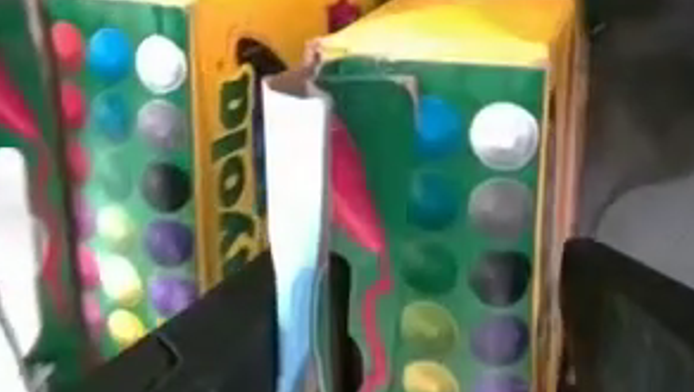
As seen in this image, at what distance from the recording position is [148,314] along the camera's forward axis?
0.363ft

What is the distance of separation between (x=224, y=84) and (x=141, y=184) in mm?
17

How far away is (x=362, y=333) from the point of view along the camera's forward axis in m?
0.096

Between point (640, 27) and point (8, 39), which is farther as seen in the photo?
point (640, 27)

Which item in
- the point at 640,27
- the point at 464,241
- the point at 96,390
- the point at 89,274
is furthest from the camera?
the point at 640,27

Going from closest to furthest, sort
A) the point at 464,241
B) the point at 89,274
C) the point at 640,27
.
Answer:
the point at 464,241, the point at 89,274, the point at 640,27

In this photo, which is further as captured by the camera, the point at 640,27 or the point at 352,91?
the point at 640,27

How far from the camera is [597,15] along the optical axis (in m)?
0.166

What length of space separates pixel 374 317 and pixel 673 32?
0.350ft

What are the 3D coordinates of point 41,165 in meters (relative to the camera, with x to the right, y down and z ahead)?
(-0.041, -0.004, 0.105)

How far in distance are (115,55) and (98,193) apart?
20 mm

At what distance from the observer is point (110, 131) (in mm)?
102

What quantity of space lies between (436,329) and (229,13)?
0.158 feet

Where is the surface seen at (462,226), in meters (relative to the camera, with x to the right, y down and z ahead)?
(0.013, 0.003, 0.087)

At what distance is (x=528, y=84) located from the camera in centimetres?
7.9

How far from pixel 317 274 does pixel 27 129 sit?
4.6 centimetres

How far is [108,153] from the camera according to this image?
4.07 inches

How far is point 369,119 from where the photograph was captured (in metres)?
0.086

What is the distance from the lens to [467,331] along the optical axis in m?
0.091

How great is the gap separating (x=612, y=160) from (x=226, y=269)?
0.343ft

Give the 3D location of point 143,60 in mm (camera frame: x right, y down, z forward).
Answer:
(-26, -17, 97)

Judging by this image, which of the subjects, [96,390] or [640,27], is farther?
[640,27]

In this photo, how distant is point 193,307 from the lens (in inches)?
3.27
